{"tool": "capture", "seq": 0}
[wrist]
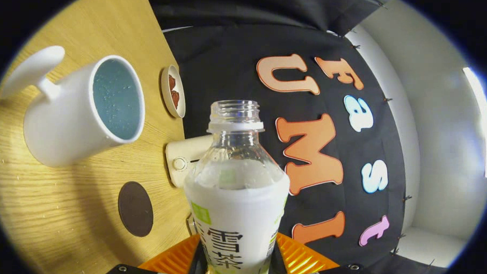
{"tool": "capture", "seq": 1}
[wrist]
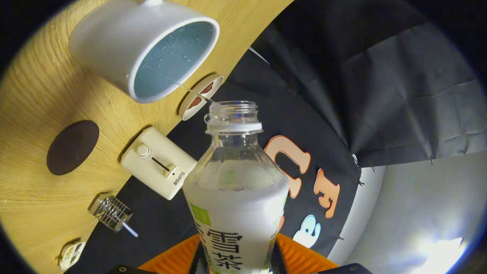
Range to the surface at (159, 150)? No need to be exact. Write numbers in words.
Thirty-three centimetres.
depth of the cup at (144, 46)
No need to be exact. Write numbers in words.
Six centimetres.
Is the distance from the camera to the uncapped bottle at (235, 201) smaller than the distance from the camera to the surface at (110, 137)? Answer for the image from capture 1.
Yes.
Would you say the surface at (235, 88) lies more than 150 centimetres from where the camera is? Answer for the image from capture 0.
No.
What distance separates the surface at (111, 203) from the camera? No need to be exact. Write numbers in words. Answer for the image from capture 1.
Thirty-one centimetres.
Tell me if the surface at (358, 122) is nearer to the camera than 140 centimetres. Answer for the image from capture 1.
Yes.
